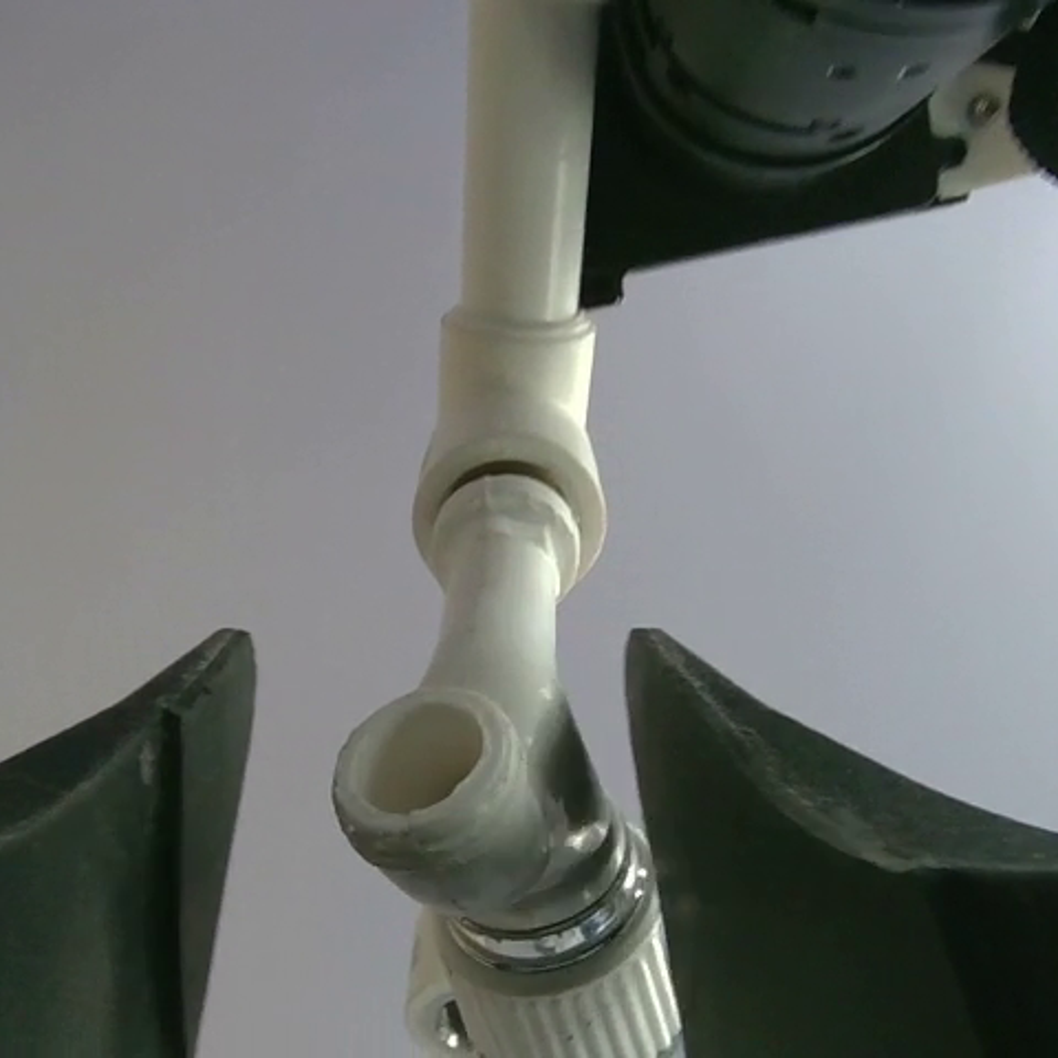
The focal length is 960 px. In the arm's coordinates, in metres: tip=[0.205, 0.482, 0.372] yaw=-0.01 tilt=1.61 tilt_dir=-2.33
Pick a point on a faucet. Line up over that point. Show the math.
Faucet: pixel (483, 799)
Going straight down, the gripper lands at: (439, 642)
Error right in the picture ≈ 0.049 m
Error up in the picture ≈ 0.007 m (as if seen from straight overhead; perspective puts the point's pixel below the landing spot)
Picture right, in the arm's axes = (cos(yaw), sin(yaw)) = (cos(-0.01), sin(-0.01)) = (1.000, -0.010)
Picture up, in the arm's axes = (-sin(yaw), cos(yaw)) = (0.010, 1.000)
Move = error right × picture right + error up × picture up = 0.049 × (1.000, -0.010) + 0.007 × (0.010, 1.000) = (0.049, 0.007) m
Goal = tip + move = (0.205, 0.482) + (0.049, 0.007) = (0.254, 0.489) m
Distance to move = √(0.049² + 0.007²) = 0.049 m
Lined up to begin with (within 0.02 m)? 0.049 ≥ 0.02, so no
